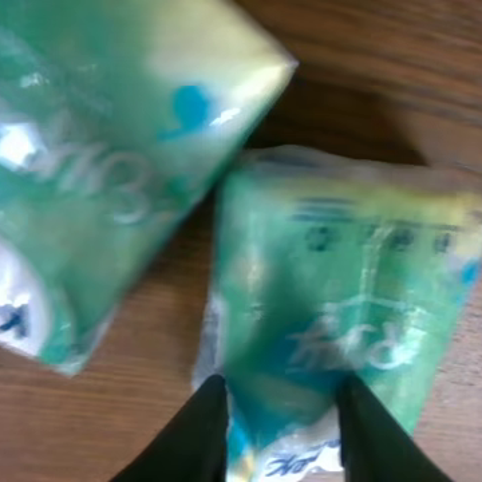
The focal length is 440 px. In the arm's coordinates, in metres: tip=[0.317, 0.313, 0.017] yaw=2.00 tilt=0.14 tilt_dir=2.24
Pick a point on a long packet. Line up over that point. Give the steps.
Long packet: pixel (60, 114)
Where the gripper would land: (280, 398)
Gap right in the picture ≈ -0.034 m
Gap up in the picture ≈ 0.061 m
Picture right, in the arm's axes = (cos(yaw), sin(yaw)) = (cos(2.00), sin(2.00)) = (-0.416, 0.909)
Picture up, in the arm's axes = (-sin(yaw), cos(yaw)) = (-0.909, -0.416)
Move = gap right × picture right + gap up × picture up = -0.034 × (-0.416, 0.909) + 0.061 × (-0.909, -0.416) = (-0.041, -0.056) m
Goal = tip + move = (0.317, 0.313) + (-0.041, -0.056) = (0.276, 0.257) m
Length of the move = √((-0.041)² + (-0.056)²) = 0.069 m
Lined up already (within 0.02 m)? 0.069 ≥ 0.02, so no
